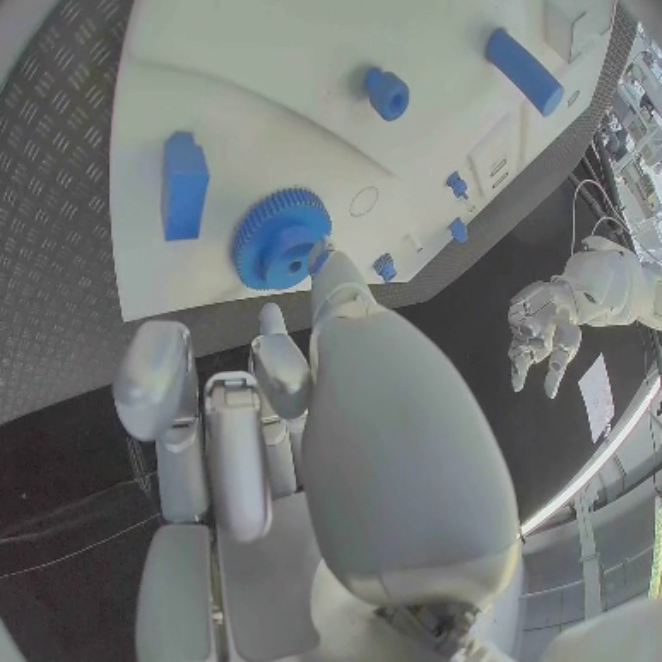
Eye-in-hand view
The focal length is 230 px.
- Work out how far the blue gear near (283, 238) is from the camera's viewpoint.
- 11.5 cm
- Between point (248, 212) and point (212, 286), how much farther out is the latter?
- 3.0 cm
- What is the Euclidean distance between point (366, 242) and the blue gear near (283, 238)?
- 11.3 cm
- Find the distance between point (325, 94) and the camera.
- 7.0 cm
- Point (366, 242) or point (442, 112): which one is nearer the camera?
- Point (442, 112)
- Please report the distance between the lens and point (433, 231).
- 27.0 cm
- distance from point (325, 94) to point (248, 212)?
- 6.0 cm
- the depth at point (385, 197)?
- 16.4 cm
